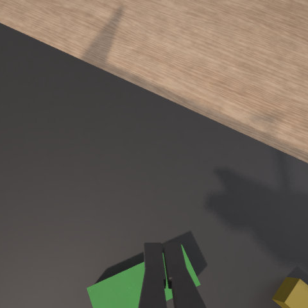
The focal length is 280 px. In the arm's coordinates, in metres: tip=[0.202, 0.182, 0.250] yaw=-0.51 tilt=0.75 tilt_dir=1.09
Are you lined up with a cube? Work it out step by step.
Cube: pixel (297, 295)
Going straight down, the gripper lands at: (150, 254)
Offset right in the image ≈ 0.194 m
Offset up in the image ≈ -0.054 m
Image right, in the arm's axes = (cos(yaw), sin(yaw)) = (cos(-0.51), sin(-0.51)) = (0.873, -0.488)
Image up, in the arm's axes = (-sin(yaw), cos(yaw)) = (0.488, 0.873)
Move = offset right × image right + offset up × image up = 0.194 × (0.873, -0.488) + (-0.054) × (0.488, 0.873) = (0.143, -0.142) m
Goal = tip + move = (0.202, 0.182) + (0.143, -0.142) = (0.345, 0.040) m
Length of the move = √(0.143² + (-0.142)²) = 0.202 m
Lined up (within 0.02 m)? 0.202 ≥ 0.02, so no
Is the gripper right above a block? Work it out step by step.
Block: pixel (127, 287)
Going straight down, the gripper lands at: (150, 254)
Offset right in the image ≈ -0.032 m
Offset up in the image ≈ -0.041 m
Image right, in the arm's axes = (cos(yaw), sin(yaw)) = (cos(-0.51), sin(-0.51)) = (0.873, -0.488)
Image up, in the arm's axes = (-sin(yaw), cos(yaw)) = (0.488, 0.873)
Move = offset right × image right + offset up × image up = -0.032 × (0.873, -0.488) + (-0.041) × (0.488, 0.873) = (-0.048, -0.020) m
Goal = tip + move = (0.202, 0.182) + (-0.048, -0.020) = (0.154, 0.162) m
Length of the move = √((-0.048)² + (-0.020)²) = 0.052 m
Lined up (within 0.02 m)? 0.052 ≥ 0.02, so no
